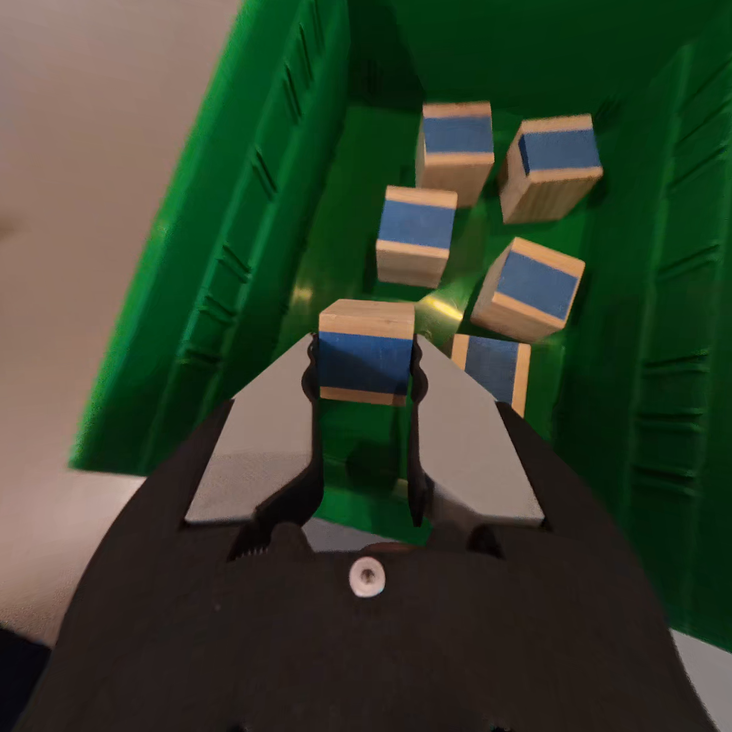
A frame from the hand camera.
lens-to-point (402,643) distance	1.7 inches
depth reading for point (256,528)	2.5 inches
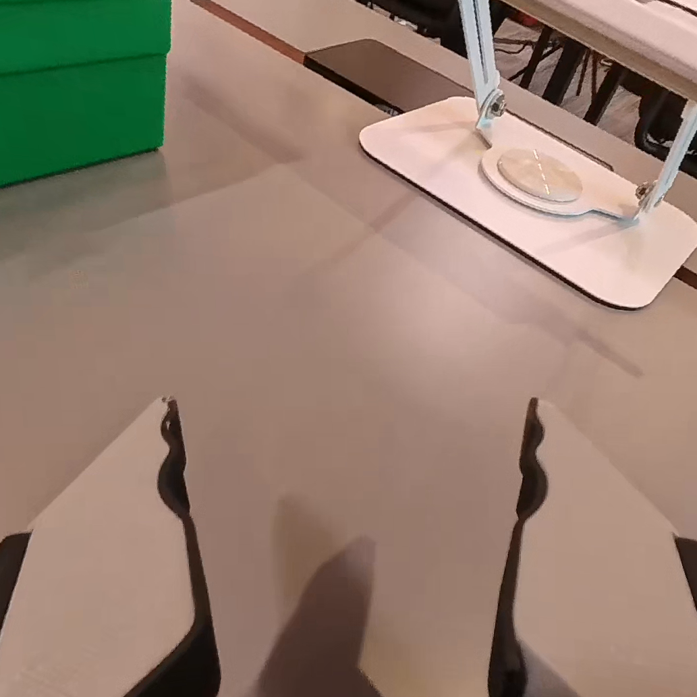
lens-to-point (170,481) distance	3.9 inches
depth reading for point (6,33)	9.8 inches
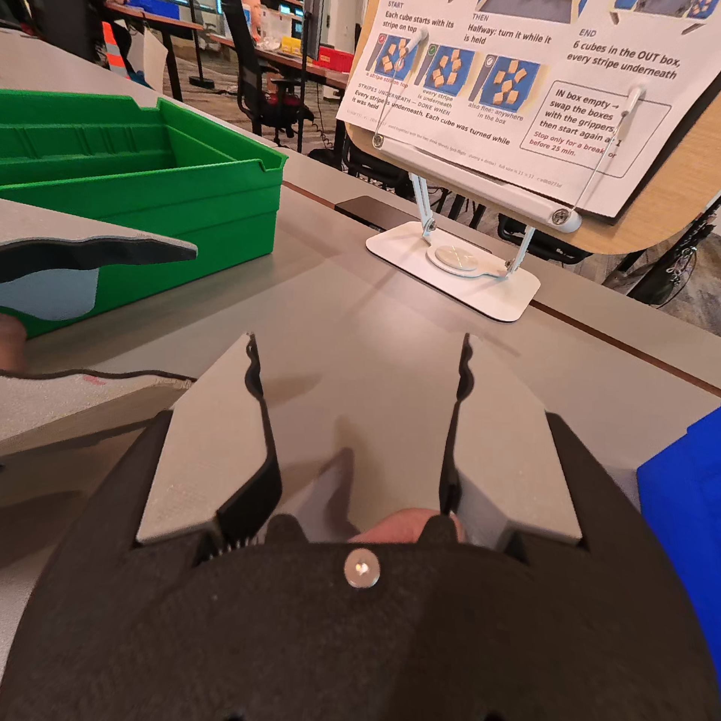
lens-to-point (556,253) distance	67.9 inches
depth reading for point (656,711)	1.5 inches
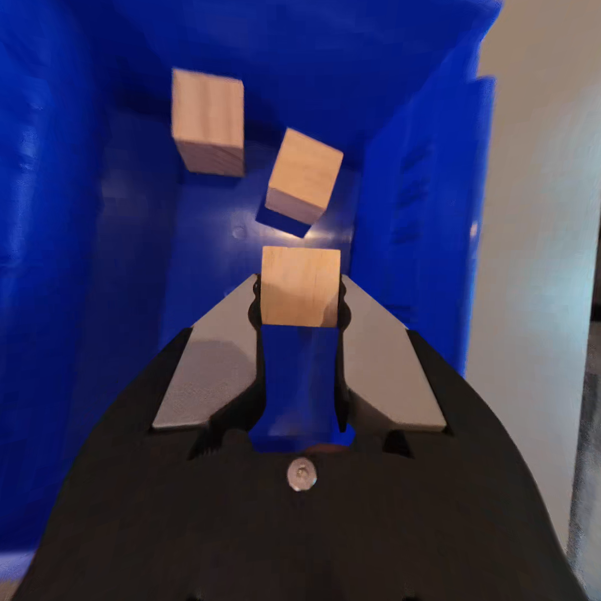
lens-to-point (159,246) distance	6.9 inches
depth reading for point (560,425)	9.9 inches
